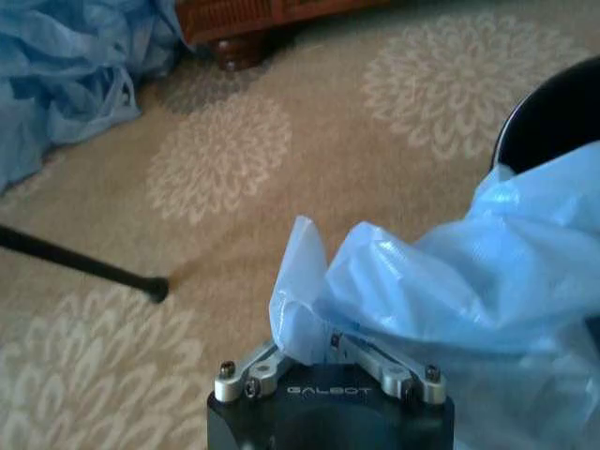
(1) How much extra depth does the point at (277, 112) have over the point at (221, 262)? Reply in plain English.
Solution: It's 20.4 cm deeper.
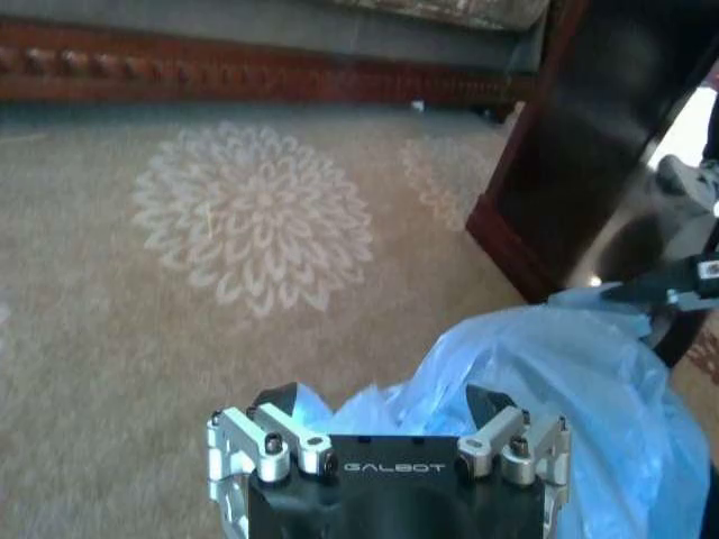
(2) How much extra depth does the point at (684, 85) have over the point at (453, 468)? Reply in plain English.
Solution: It's 47.7 cm deeper.
